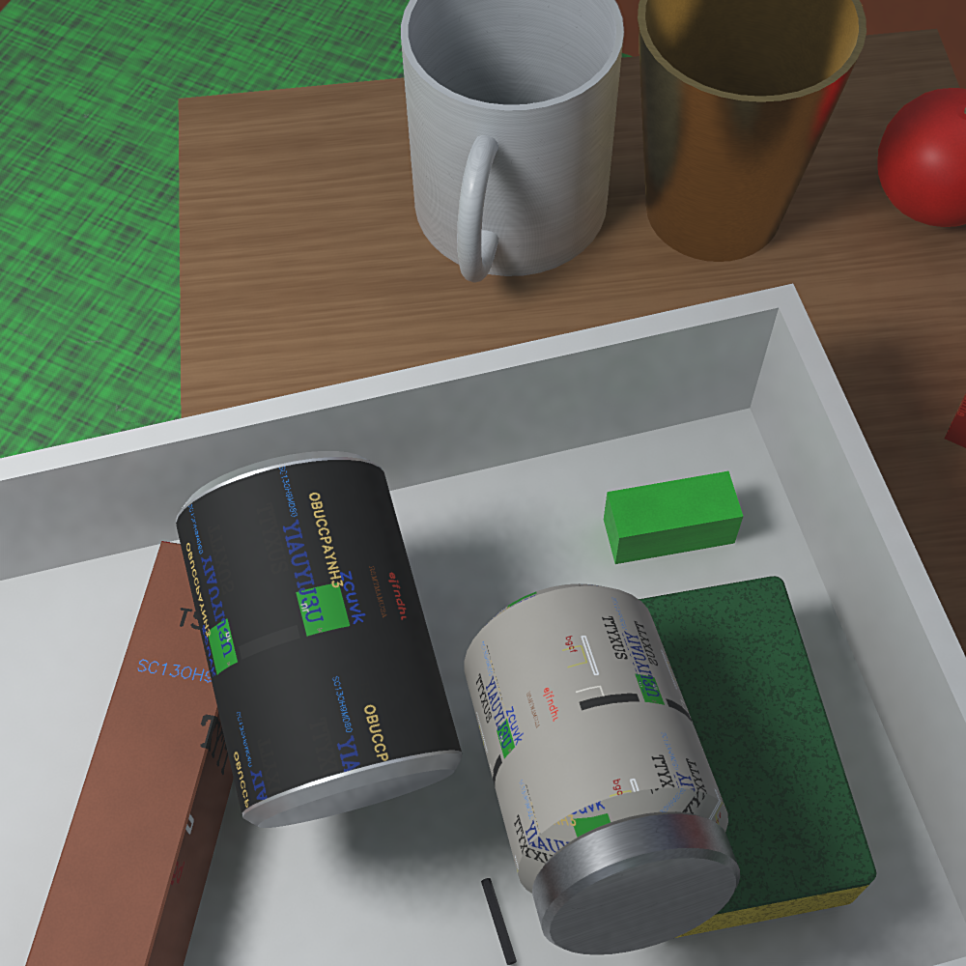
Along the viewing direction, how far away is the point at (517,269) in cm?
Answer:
63.5 centimetres
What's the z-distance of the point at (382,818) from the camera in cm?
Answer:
51.3 centimetres
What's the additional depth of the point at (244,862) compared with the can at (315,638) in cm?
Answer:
7.3 centimetres
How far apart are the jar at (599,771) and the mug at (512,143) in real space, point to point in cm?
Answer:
27.3 centimetres
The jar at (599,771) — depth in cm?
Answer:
40.5 centimetres
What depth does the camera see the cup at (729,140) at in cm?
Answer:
55.9 centimetres
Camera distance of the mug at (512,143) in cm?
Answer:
56.4 centimetres
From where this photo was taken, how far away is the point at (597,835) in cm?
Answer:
39.6 centimetres
